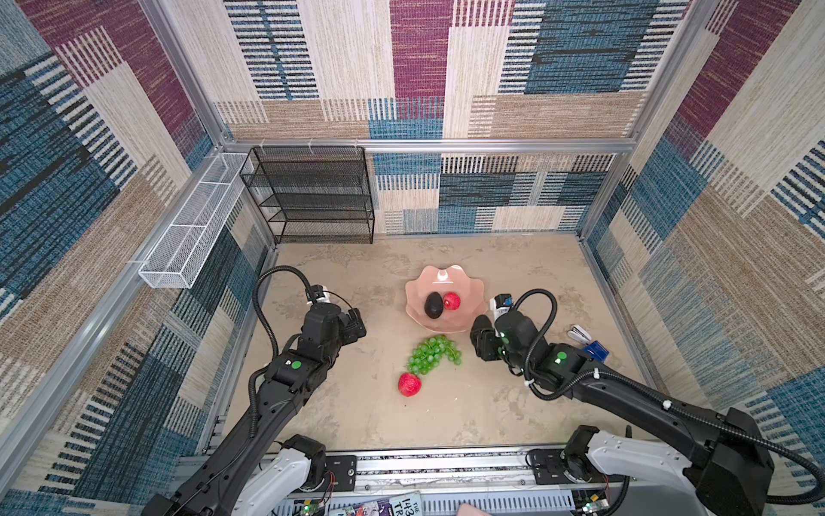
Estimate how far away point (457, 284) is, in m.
1.049
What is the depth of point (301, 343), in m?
0.587
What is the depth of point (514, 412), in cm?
83.5
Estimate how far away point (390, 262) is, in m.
1.168
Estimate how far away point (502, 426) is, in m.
0.817
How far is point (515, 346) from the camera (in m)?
0.611
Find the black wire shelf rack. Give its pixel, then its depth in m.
(304, 198), 1.141 m
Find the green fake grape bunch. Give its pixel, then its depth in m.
(428, 354), 0.888 m
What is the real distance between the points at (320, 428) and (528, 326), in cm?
57.7
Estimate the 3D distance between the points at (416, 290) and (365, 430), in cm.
41.9
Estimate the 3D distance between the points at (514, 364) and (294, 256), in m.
0.865
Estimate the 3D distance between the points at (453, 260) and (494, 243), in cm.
18.0
